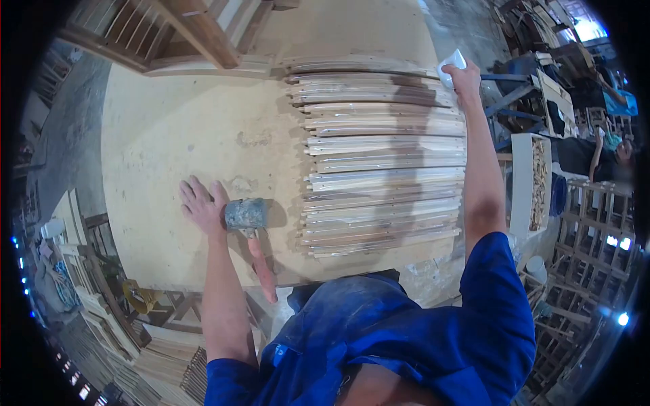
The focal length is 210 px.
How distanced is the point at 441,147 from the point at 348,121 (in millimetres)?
252

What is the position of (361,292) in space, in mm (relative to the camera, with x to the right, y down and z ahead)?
(57, 178, 358)

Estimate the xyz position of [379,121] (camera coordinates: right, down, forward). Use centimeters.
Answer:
(11.2, -17.5, 44.9)

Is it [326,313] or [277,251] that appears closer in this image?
[326,313]

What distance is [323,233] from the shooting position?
479mm

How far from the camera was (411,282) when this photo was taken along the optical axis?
148.7 cm

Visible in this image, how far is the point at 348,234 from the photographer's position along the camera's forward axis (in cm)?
48.5

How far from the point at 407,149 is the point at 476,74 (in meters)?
0.256

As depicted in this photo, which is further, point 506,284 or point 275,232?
point 275,232

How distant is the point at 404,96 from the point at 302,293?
606 millimetres

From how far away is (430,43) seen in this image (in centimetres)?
43.8

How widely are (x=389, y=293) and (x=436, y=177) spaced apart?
1.021 ft

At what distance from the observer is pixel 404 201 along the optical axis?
0.481m

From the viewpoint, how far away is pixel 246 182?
476mm

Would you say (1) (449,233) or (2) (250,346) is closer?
(2) (250,346)

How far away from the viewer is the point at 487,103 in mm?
1285

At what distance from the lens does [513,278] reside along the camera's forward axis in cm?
18.6

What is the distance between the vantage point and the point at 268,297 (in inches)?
19.41

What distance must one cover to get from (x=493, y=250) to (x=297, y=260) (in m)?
0.440

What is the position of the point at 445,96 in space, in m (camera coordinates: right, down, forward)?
(0.303, -0.267, 0.445)

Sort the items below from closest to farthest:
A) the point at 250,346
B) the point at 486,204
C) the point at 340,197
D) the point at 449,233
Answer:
the point at 250,346, the point at 486,204, the point at 340,197, the point at 449,233

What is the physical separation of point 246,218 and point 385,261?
377 millimetres

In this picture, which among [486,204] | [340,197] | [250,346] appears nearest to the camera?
[250,346]
